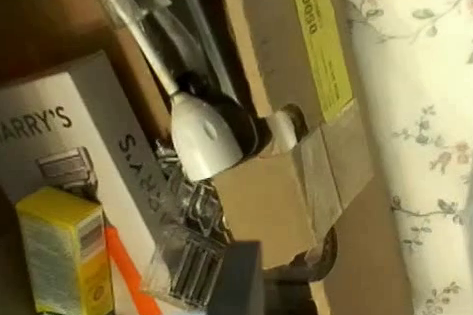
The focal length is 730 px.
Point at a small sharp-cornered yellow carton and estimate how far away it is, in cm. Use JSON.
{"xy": [60, 218], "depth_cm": 41.9}
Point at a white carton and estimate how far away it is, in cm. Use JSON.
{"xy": [51, 123], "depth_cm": 41.7}
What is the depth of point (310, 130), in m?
0.354
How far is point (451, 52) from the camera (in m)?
0.404
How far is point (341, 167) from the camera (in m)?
0.384
